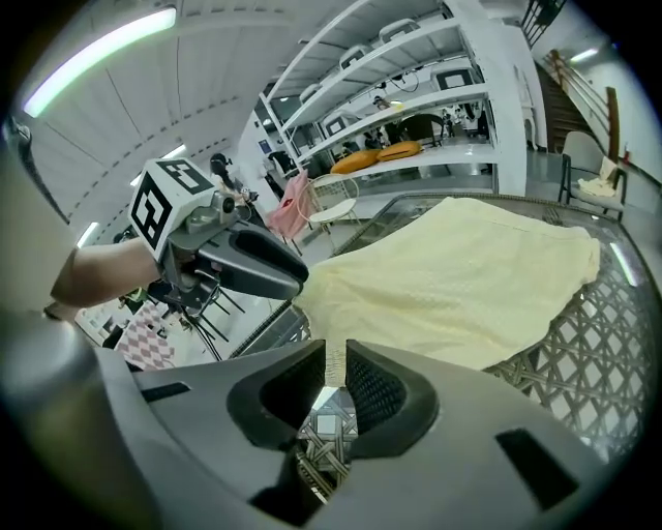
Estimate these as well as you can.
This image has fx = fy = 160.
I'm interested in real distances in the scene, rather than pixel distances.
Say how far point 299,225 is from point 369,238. roughly 164 centimeters
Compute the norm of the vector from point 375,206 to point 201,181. roughly 183 centimeters
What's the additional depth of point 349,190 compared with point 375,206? roughly 56 centimeters
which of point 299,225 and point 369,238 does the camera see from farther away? point 299,225
